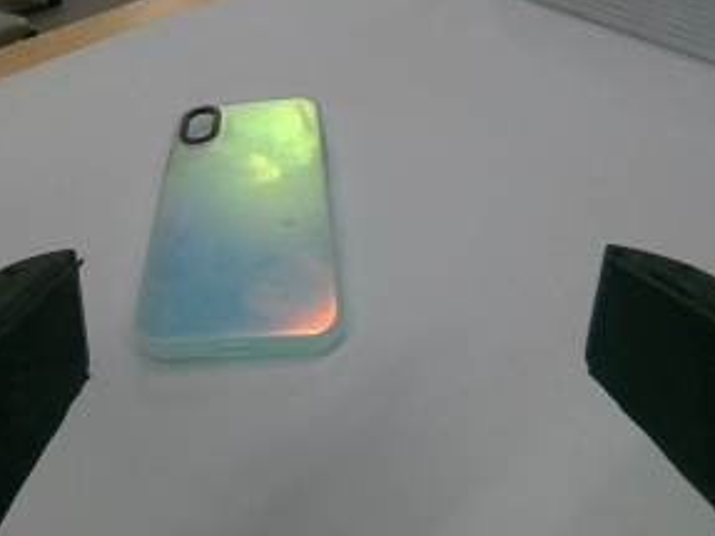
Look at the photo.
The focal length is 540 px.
width of the phone case: 74 mm.
depth of the phone case: 203 mm.
